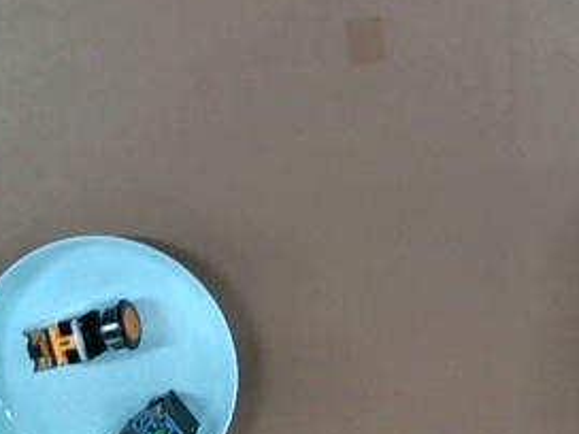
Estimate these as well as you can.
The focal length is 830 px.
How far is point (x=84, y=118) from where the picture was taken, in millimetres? 563 mm
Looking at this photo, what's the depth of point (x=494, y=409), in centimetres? 54.5 cm
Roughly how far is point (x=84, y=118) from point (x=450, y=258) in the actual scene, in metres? 0.262 m
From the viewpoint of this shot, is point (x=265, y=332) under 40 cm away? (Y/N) N
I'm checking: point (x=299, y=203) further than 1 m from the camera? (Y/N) N
